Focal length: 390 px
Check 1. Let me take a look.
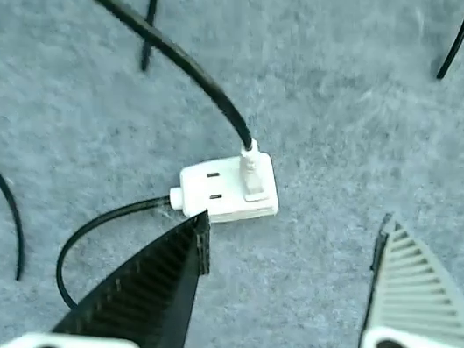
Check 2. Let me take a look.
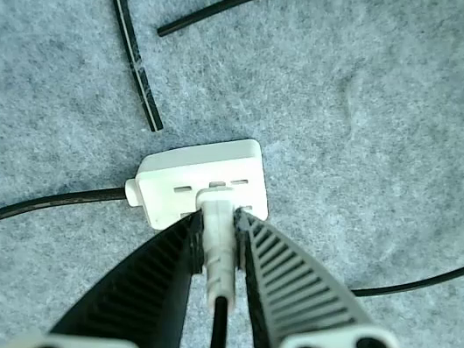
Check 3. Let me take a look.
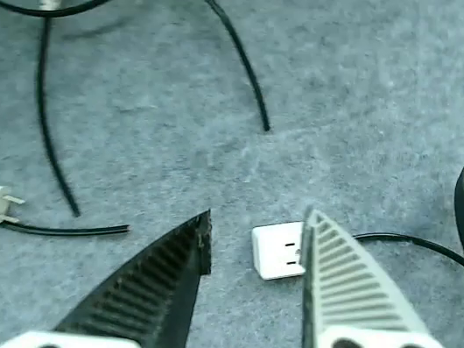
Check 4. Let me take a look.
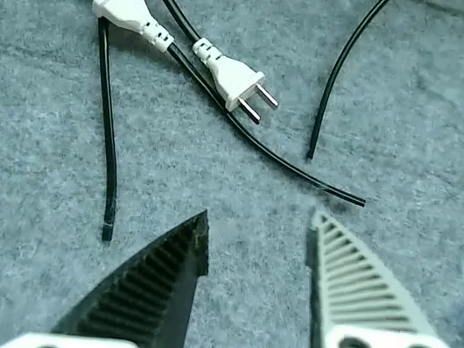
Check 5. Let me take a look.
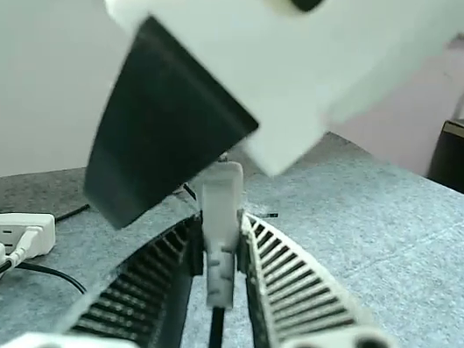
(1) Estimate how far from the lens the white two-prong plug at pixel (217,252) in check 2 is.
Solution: 124 mm
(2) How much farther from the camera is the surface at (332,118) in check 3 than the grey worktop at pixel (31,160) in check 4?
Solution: 60 mm
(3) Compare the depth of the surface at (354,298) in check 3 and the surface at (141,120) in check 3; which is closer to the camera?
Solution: The surface at (354,298) in check 3
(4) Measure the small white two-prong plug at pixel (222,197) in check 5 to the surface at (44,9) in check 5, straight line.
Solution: 370 mm
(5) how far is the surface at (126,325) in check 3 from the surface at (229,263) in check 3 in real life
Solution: 184 mm
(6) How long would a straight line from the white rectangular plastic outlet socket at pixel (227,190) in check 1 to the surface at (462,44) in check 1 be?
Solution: 141 mm
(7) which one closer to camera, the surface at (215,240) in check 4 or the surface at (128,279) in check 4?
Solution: The surface at (128,279) in check 4
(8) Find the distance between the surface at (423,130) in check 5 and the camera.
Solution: 1067 mm
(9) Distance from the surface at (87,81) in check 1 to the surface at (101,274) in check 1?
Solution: 118 mm
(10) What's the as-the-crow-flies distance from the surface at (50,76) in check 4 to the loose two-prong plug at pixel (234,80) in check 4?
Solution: 94 mm
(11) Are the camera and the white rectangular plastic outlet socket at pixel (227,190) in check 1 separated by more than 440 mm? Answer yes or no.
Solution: No
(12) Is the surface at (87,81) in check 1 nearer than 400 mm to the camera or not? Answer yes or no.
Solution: Yes
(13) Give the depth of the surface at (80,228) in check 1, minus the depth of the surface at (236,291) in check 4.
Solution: 38 mm
